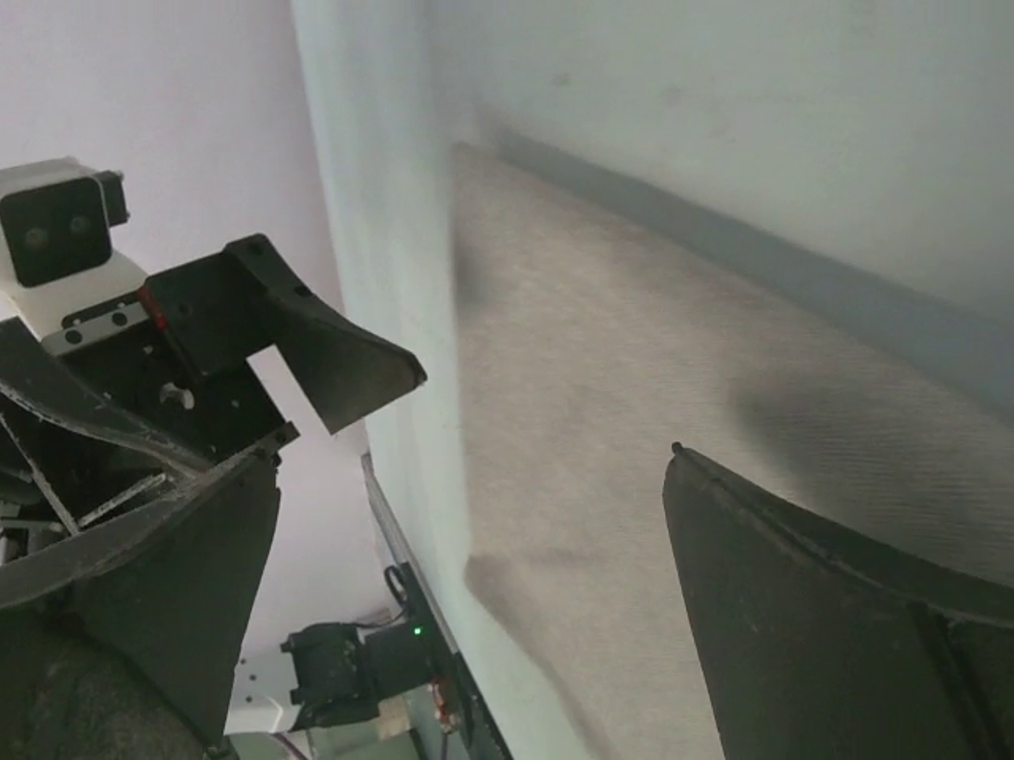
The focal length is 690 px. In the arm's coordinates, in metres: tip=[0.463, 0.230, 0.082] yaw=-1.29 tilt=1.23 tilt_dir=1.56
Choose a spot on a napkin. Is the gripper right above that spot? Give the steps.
Napkin: pixel (623, 364)
Going straight down, the gripper lands at: (720, 395)
Gap right in the image: about -0.041 m
Gap up in the image: about -0.017 m, ignoring height (the point only appears above the landing spot because of the viewpoint)
Image right, in the arm's axes = (cos(yaw), sin(yaw)) = (cos(-1.29), sin(-1.29)) = (0.277, -0.961)
Image up, in the arm's axes = (-sin(yaw), cos(yaw)) = (0.961, 0.277)
Move = gap right * image right + gap up * image up = -0.041 * (0.277, -0.961) + (-0.017) * (0.961, 0.277) = (-0.028, 0.035) m
New position = tip + move = (0.463, 0.230) + (-0.028, 0.035) = (0.435, 0.265) m
Distance to move = sqrt((-0.028)^2 + 0.035^2) = 0.045 m
Lined up (within 0.02 m)? 0.045 >= 0.02, so no
